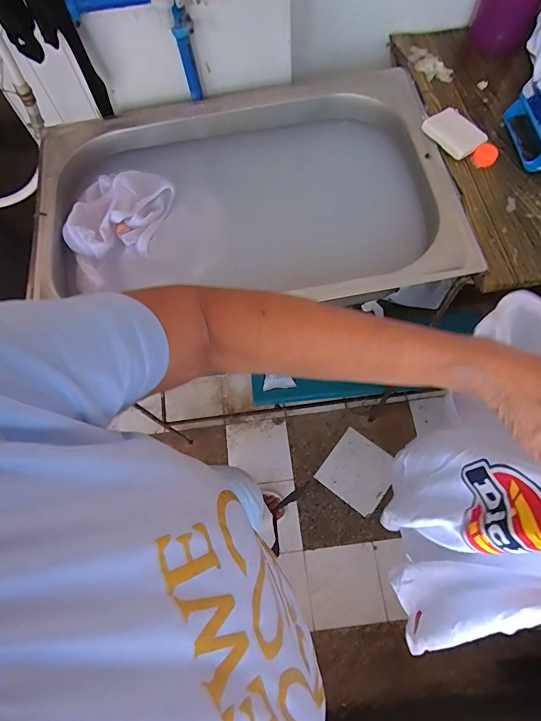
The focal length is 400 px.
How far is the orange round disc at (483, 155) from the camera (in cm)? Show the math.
Opposite edges: (471, 155), (498, 155)
Real size ≈ 3.9 cm
Apparent size = 498 − 471 = 27 px
Distance from the camera = focal length × real size / apparent size = 400 × 3.9 / 27 = 57.8 cm
